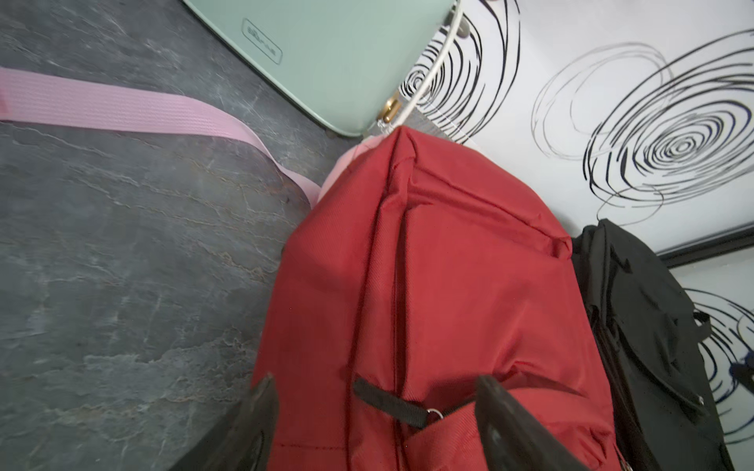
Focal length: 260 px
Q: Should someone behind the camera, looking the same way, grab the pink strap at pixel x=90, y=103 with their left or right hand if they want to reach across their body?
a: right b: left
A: a: right
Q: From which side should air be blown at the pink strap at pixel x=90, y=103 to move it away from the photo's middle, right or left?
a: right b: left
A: a: right
